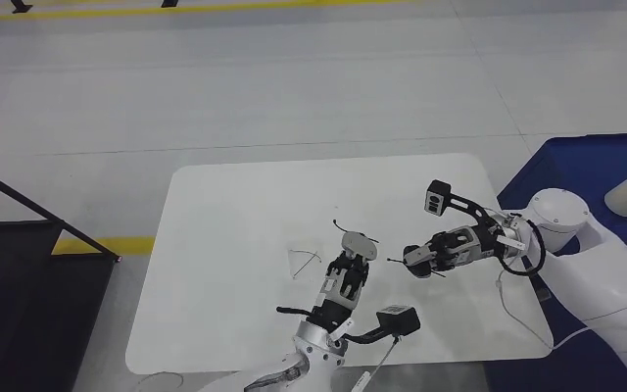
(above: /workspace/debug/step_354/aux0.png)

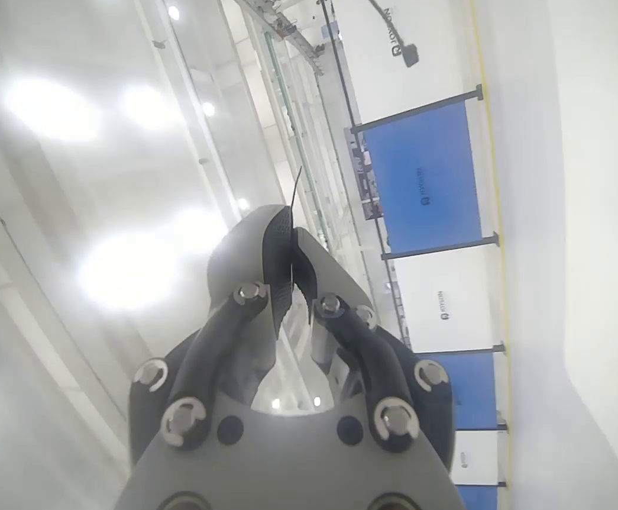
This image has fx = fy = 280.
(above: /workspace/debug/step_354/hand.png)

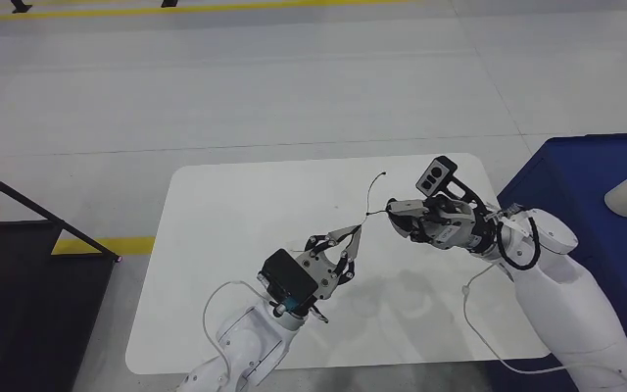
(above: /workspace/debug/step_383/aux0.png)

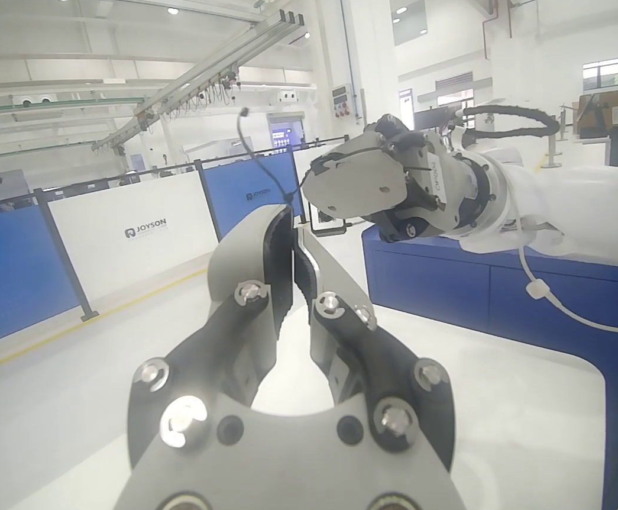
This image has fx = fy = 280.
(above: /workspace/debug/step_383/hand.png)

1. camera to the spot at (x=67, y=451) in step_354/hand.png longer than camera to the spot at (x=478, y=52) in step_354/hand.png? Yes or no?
Yes.
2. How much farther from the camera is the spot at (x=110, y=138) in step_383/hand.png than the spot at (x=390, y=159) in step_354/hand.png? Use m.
1.92
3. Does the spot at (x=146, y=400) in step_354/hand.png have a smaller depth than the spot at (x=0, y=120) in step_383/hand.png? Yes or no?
Yes.
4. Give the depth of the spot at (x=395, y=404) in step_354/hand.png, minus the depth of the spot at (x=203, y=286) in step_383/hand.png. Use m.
-2.69
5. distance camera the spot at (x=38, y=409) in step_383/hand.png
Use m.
1.50
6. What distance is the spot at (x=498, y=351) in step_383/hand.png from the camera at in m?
0.53
